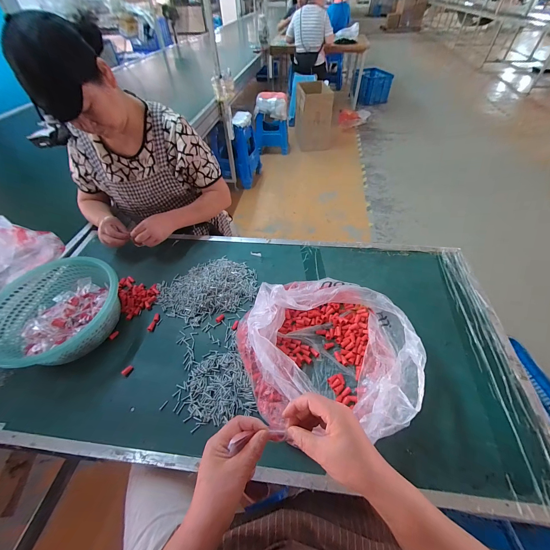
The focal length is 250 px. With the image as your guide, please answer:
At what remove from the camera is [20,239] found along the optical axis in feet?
2.414

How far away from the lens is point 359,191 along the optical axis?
7.826 ft

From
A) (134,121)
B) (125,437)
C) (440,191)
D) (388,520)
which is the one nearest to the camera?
(388,520)

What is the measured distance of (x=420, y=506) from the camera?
260mm

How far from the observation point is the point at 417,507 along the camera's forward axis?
26.0 centimetres

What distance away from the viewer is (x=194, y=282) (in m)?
0.689

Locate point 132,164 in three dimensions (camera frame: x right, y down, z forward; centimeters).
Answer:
(-45.2, -35.0, 79.5)

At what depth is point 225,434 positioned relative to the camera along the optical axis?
323mm

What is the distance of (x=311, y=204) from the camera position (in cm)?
229.3

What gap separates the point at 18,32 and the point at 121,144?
26.0 cm

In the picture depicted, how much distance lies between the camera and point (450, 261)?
0.724 m

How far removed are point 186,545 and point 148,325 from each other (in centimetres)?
45.0

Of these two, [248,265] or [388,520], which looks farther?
[248,265]

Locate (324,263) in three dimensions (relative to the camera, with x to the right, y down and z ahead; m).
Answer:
(0.146, -0.034, 0.743)

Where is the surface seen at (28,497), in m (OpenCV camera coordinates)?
(-0.955, 0.861, 0.970)

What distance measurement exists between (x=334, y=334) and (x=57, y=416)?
60.6 centimetres

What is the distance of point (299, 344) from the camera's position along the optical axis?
575 mm

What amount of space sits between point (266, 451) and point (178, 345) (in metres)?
0.291

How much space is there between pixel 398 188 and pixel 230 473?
8.474 feet

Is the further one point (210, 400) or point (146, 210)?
point (146, 210)

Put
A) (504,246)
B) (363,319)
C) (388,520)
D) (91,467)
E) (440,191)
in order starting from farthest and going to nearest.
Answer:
(440,191) → (504,246) → (91,467) → (363,319) → (388,520)

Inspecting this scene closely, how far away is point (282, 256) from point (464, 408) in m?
0.552

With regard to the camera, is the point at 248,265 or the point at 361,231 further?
the point at 361,231
